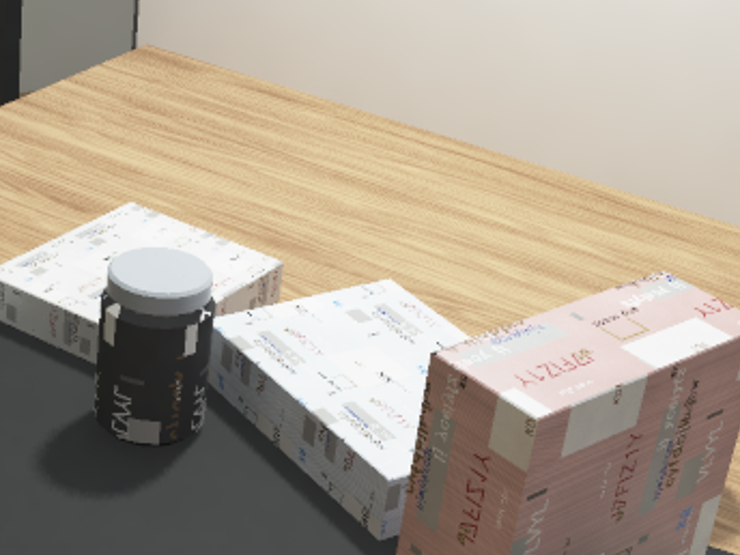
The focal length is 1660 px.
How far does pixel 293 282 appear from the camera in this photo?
1.167 metres

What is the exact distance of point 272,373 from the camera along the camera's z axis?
0.970 meters

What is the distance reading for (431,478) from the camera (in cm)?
69.4

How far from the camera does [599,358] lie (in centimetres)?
69.0

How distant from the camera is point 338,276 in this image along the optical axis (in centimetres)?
118.5

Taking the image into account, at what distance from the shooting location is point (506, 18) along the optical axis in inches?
54.47

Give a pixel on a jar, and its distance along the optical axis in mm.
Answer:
[153, 347], 921 mm
